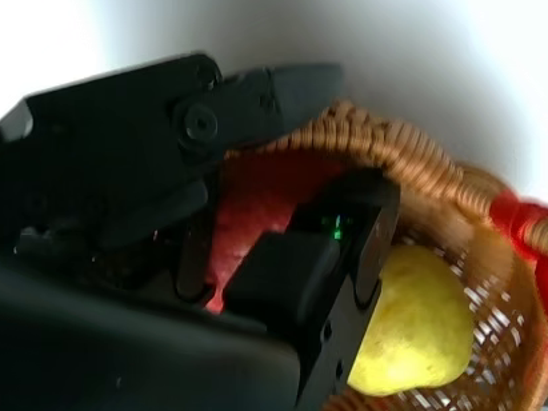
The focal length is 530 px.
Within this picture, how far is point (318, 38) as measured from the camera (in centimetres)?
19.5

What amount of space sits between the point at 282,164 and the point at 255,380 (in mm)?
87

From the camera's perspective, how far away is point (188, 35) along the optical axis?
199 mm

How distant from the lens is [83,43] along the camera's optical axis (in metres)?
0.205

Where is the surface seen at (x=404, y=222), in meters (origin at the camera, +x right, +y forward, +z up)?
(0.048, 0.190, -0.006)

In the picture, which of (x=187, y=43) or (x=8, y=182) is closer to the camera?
(x=8, y=182)

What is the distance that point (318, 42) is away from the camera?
196mm

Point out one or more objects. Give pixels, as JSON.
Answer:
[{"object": "apple", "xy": [259, 218]}]

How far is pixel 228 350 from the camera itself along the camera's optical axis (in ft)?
0.244

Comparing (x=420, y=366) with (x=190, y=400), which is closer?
(x=190, y=400)

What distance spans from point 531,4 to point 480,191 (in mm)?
74

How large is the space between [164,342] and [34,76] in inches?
7.42

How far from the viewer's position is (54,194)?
0.077 meters

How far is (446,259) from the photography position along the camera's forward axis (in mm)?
194

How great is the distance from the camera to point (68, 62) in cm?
21.3

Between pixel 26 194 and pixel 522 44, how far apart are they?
179 millimetres

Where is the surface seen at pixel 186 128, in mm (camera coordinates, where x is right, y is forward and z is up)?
(-14, 87, 13)

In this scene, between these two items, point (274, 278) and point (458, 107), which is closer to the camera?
point (274, 278)
